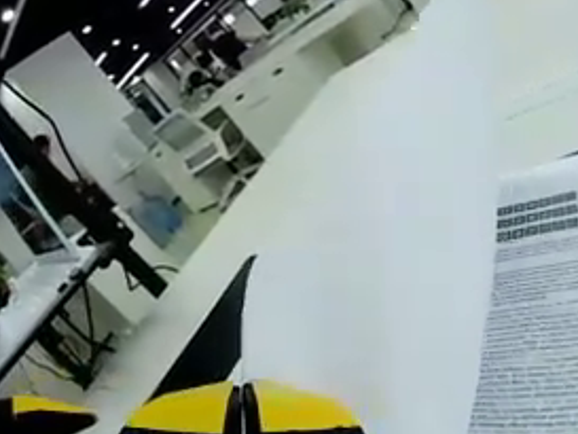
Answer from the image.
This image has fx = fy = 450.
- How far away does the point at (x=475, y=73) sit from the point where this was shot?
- around 52.1 cm
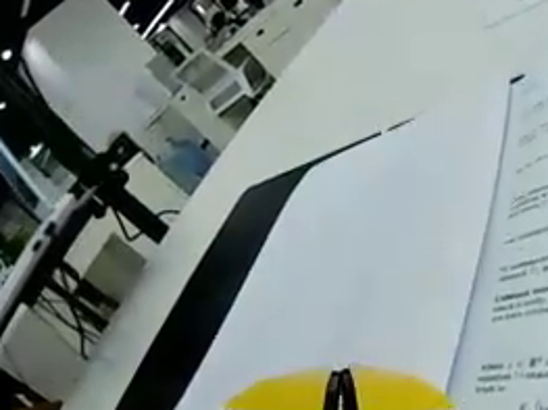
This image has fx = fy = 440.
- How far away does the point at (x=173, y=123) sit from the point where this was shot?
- around 419.2 cm
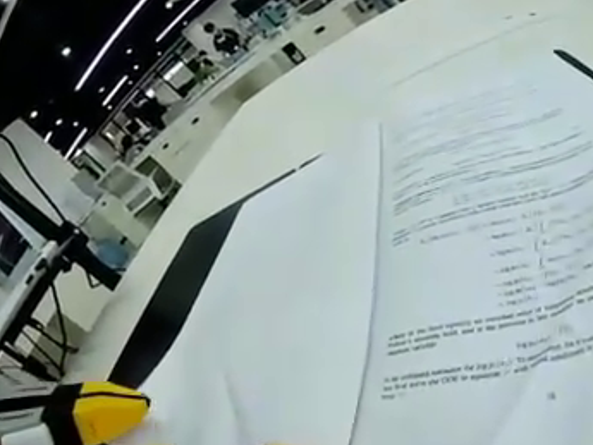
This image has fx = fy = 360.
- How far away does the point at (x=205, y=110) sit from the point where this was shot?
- around 253.4 cm
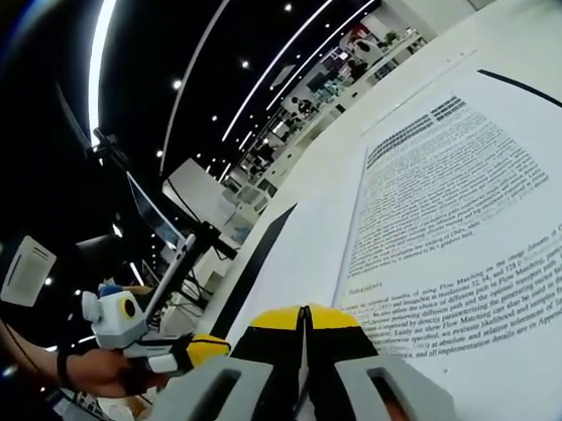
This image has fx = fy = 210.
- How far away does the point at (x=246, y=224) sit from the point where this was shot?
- around 431.6 cm
